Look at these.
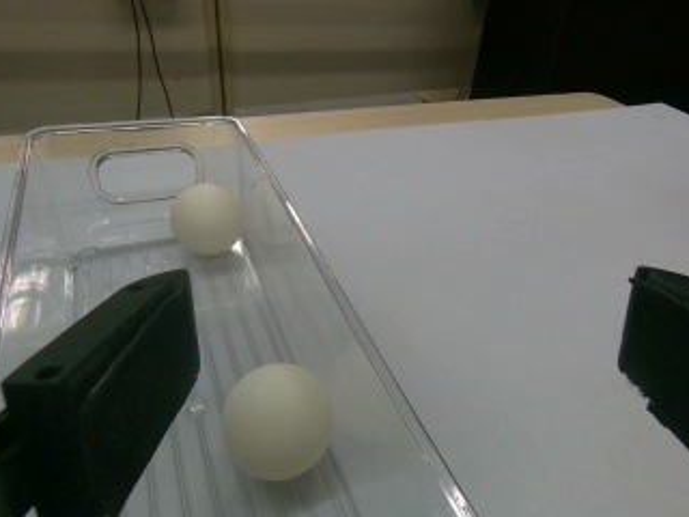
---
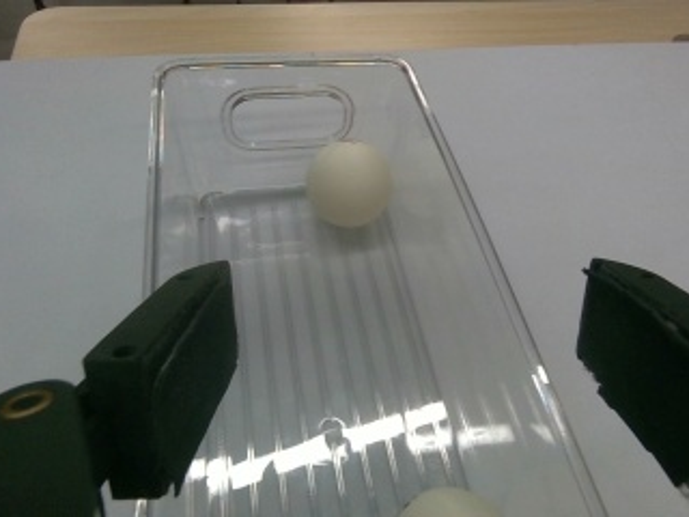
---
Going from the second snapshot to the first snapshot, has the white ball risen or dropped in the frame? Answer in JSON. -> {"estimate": "dropped"}
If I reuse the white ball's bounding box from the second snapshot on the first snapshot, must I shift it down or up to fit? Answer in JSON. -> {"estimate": "down"}
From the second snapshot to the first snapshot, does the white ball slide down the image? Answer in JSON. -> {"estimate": "yes"}
